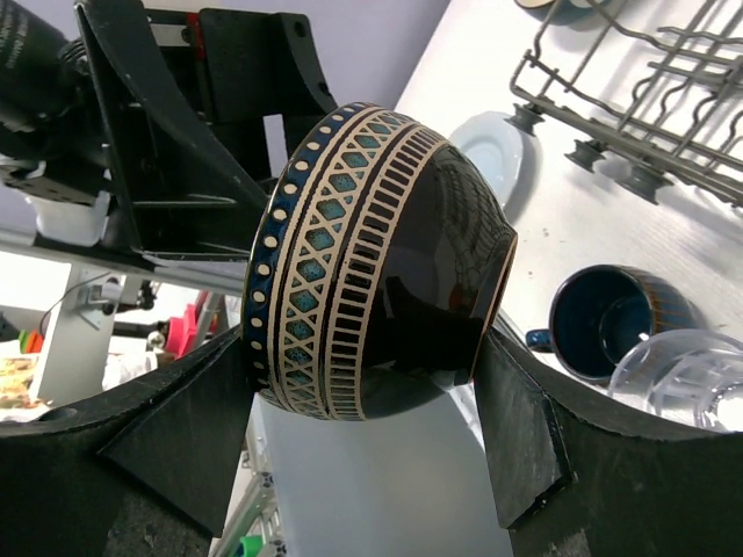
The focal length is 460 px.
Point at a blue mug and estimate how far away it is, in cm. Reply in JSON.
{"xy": [610, 306], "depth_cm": 34.0}
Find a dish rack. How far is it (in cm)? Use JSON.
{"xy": [692, 72], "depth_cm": 33.8}
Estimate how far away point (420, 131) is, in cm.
13.6
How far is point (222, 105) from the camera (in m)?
0.221
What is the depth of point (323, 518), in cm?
62.5
